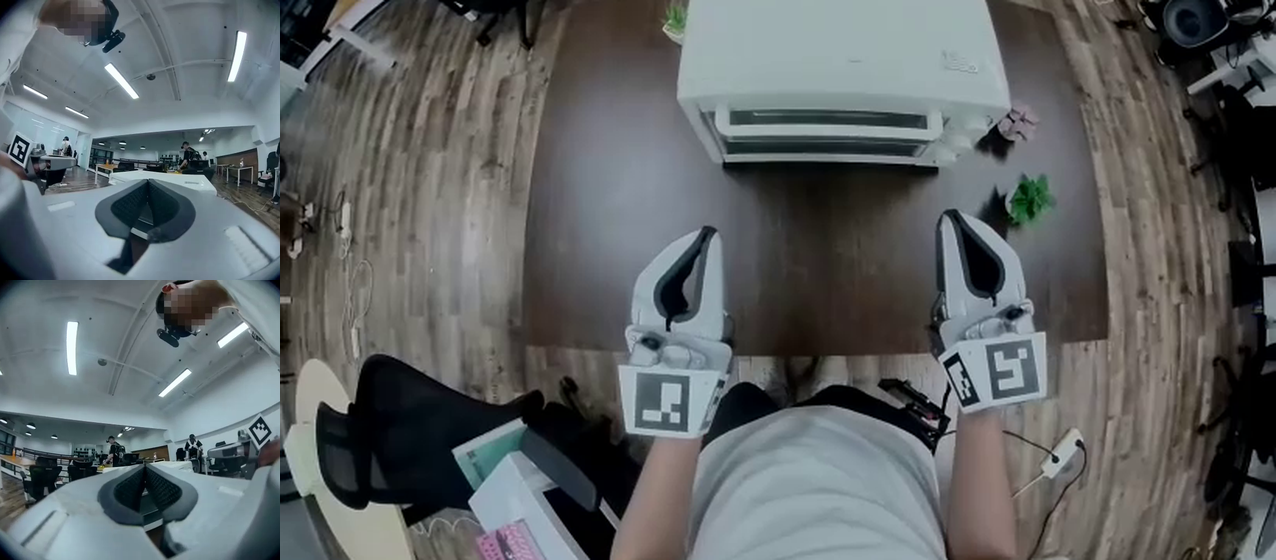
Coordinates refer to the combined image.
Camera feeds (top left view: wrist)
The oven at (183, 179) and pixel (173, 128) differ in depth, and the closer of them is the oven at (183, 179).
In camera coordinates, pixel (162, 120) has a depth of 2.95 m.
The depth of pixel (111, 102) minus the depth of pixel (165, 89) comes out to 1.16 m.
Pixel (146, 127) appears at a camera distance of 3.23 m.
Of the pair pixel (84, 92) and pixel (214, 105), the one farther out is pixel (84, 92).
The distance from the oven at (183, 179) to pixel (111, 102) is 4.19 m.
